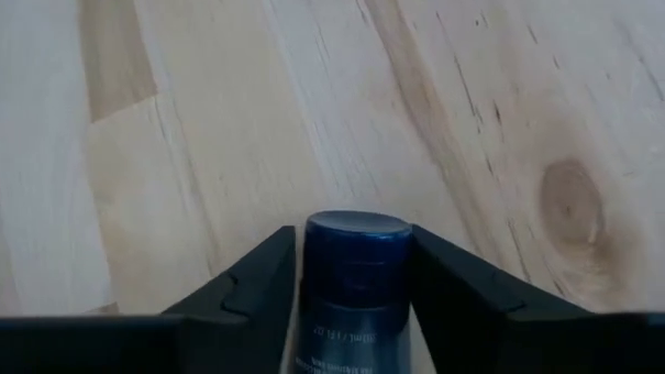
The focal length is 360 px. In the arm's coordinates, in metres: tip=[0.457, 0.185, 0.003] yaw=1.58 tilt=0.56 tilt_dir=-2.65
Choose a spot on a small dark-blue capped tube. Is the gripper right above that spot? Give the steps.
Small dark-blue capped tube: at (354, 275)
Spot straight below the gripper: (355, 236)
Offset right in the picture ~ 0.003 m
Offset up in the picture ~ -0.008 m
Picture right, in the arm's axes = (cos(yaw), sin(yaw)) = (cos(1.58), sin(1.58)) = (-0.009, 1.000)
Picture up, in the arm's axes = (-sin(yaw), cos(yaw)) = (-1.000, -0.009)
Move = offset right * picture right + offset up * picture up = 0.003 * (-0.009, 1.000) + (-0.008) * (-1.000, -0.009) = (0.008, 0.003) m
New position = tip + move = (0.457, 0.185) + (0.008, 0.003) = (0.465, 0.188) m
Distance to move = sqrt(0.008**2 + 0.003**2) = 0.009 m
Lined up (within 0.02 m)? 0.009 < 0.02, so yes
